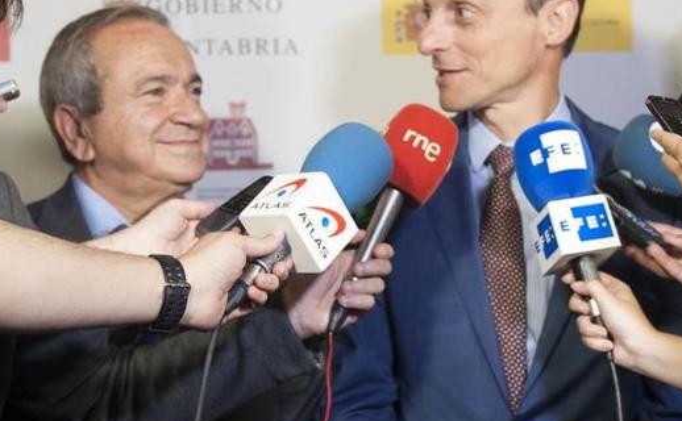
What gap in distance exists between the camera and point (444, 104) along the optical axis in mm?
3107

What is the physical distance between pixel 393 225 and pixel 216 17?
1.53 m

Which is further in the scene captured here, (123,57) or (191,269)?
(123,57)

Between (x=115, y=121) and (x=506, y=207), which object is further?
(x=115, y=121)

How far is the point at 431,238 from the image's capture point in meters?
2.87

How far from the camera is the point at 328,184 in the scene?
2283 millimetres

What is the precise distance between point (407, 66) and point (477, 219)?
1.33m

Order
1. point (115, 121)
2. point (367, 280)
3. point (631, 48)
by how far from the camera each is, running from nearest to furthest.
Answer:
point (367, 280) < point (115, 121) < point (631, 48)

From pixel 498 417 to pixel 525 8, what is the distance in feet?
3.05

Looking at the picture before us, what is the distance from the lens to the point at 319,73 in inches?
164

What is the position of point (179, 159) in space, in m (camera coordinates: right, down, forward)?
(-0.38, -0.12, 3.49)

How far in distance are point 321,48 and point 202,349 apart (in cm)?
160

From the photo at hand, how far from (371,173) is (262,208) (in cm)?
23

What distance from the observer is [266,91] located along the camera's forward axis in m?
4.17

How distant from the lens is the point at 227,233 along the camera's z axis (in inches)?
89.2

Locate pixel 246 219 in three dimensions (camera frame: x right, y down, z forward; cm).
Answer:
(-14, 1, 228)

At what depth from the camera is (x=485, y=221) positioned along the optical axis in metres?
2.93

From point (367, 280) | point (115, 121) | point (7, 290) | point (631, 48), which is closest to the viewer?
point (7, 290)

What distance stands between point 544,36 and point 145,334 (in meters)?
1.07

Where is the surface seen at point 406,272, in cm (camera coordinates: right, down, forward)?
(13, 12, 286)

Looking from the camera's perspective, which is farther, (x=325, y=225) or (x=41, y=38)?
(x=41, y=38)

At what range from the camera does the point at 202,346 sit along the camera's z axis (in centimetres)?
275

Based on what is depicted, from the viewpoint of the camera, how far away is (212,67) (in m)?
4.17
